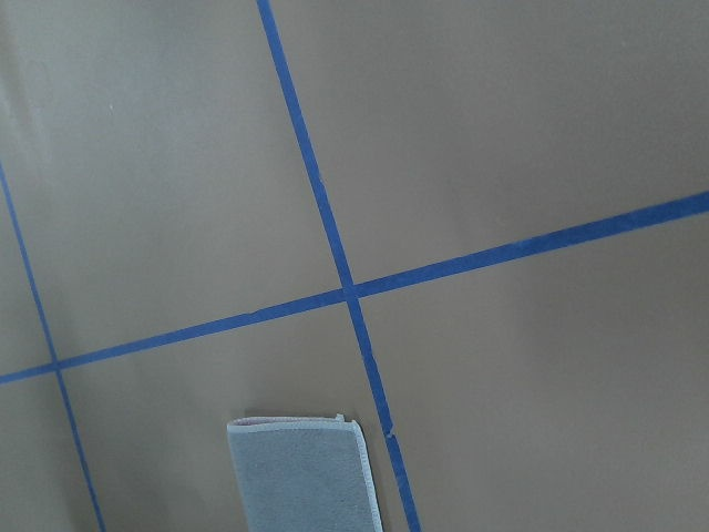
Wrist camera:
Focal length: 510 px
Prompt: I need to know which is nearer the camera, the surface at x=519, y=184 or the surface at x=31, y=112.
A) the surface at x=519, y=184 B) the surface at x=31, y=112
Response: A

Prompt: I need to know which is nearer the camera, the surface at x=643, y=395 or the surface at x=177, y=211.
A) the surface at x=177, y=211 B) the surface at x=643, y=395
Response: B

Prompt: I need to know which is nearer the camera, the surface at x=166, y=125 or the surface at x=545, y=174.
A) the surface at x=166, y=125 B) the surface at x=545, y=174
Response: B

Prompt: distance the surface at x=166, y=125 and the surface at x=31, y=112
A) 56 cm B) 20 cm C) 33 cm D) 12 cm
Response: B

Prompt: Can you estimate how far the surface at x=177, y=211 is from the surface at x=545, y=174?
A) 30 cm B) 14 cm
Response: A

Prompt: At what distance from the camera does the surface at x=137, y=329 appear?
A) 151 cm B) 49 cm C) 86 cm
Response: B

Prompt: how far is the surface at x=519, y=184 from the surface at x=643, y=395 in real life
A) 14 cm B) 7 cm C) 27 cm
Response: A

